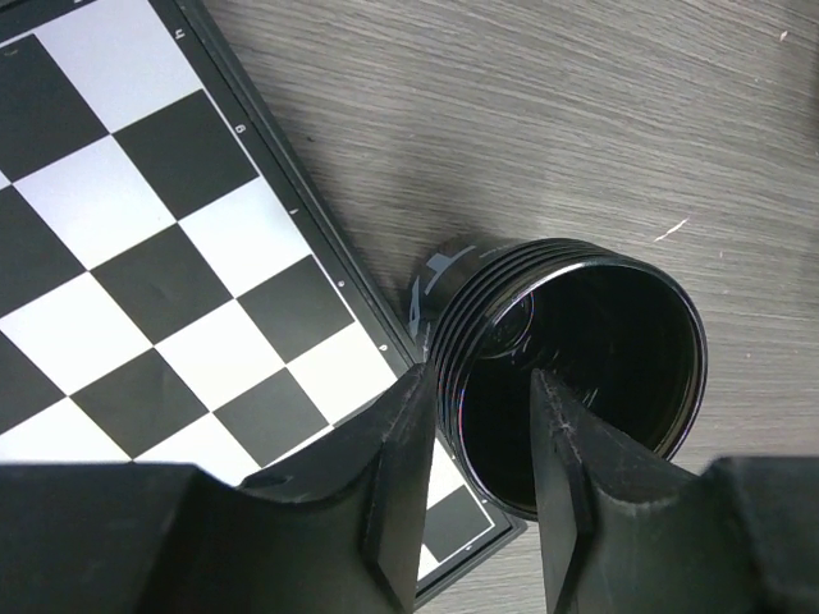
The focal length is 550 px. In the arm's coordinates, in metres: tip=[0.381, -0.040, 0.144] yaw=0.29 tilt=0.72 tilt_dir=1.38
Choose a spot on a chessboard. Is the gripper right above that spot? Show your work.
Chessboard: at (101, 218)
Going straight down, the gripper lands at: (477, 373)
Error right in the image ≈ -0.106 m
Error up in the image ≈ 0.038 m
Image right, in the arm's axes = (cos(yaw), sin(yaw)) = (cos(0.29), sin(0.29)) = (0.958, 0.286)
Image up, in the arm's axes = (-sin(yaw), cos(yaw)) = (-0.286, 0.958)
Move = error right × image right + error up × image up = -0.106 × (0.958, 0.286) + 0.038 × (-0.286, 0.958) = (-0.112, 0.006) m
New position = tip + move = (0.381, -0.040) + (-0.112, 0.006) = (0.269, -0.034) m
Length of the move = √((-0.112)² + 0.006²) = 0.112 m
Lined up (within 0.02 m)? 0.112 ≥ 0.02, so no
